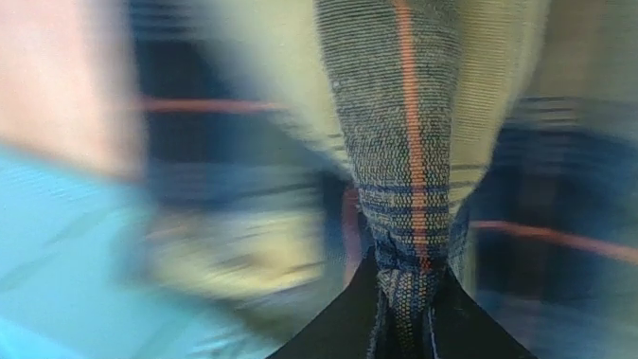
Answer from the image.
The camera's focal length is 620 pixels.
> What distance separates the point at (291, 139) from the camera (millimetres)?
204
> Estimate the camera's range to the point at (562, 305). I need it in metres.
0.178
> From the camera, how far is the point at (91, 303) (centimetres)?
25.6
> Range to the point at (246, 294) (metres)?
0.238
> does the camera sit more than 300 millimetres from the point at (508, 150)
no
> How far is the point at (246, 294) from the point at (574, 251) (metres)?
0.123
